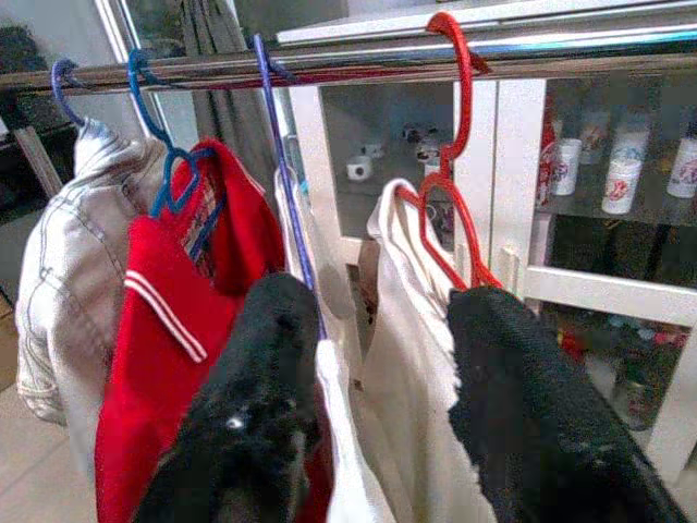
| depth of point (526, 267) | 775mm |
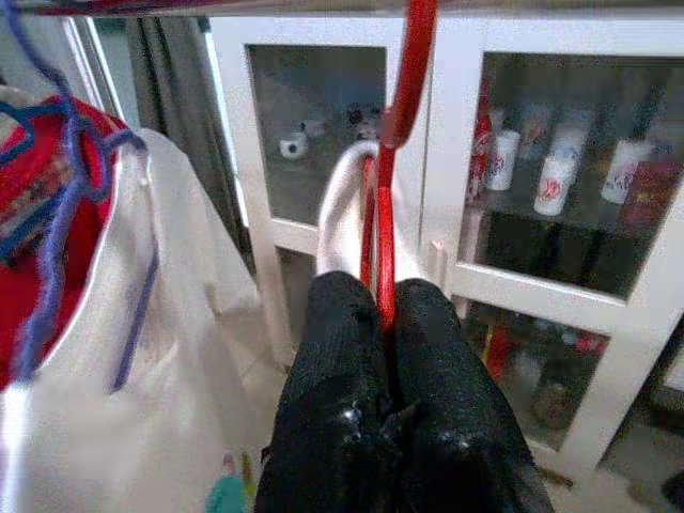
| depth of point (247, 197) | 851mm |
